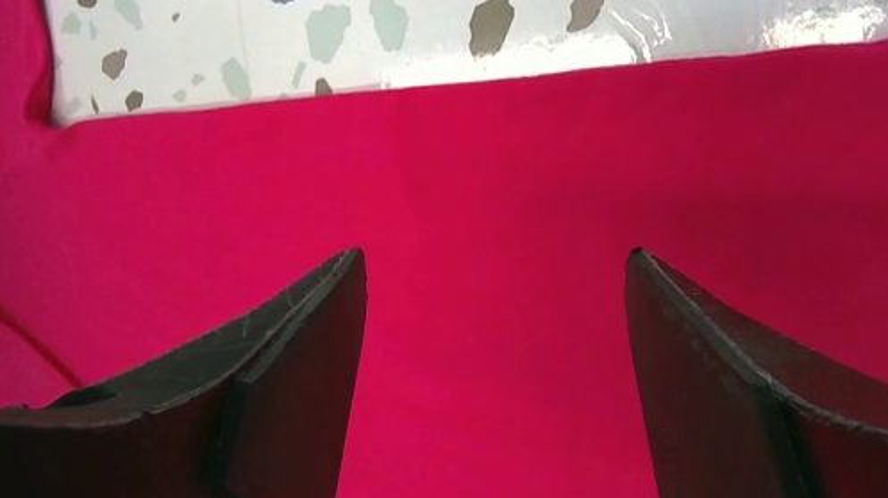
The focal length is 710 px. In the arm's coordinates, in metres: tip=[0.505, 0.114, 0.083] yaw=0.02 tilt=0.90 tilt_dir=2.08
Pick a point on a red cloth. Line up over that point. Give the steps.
Red cloth: pixel (856, 193)
Where the gripper would land: (611, 221)
Gap right in the picture ≈ 0.064 m
Gap up in the picture ≈ 0.013 m
Picture right, in the arm's axes = (cos(yaw), sin(yaw)) = (cos(0.02), sin(0.02)) = (1.000, 0.020)
Picture up, in the arm's axes = (-sin(yaw), cos(yaw)) = (-0.020, 1.000)
Move = gap right · picture right + gap up · picture up = 0.064 · (1.000, 0.020) + 0.013 · (-0.020, 1.000) = (0.064, 0.014) m
New position = tip + move = (0.505, 0.114) + (0.064, 0.014) = (0.569, 0.128) m
Length of the move = √(0.064² + 0.014²) = 0.066 m
Already lined up (within 0.02 m)? 0.066 ≥ 0.02, so no
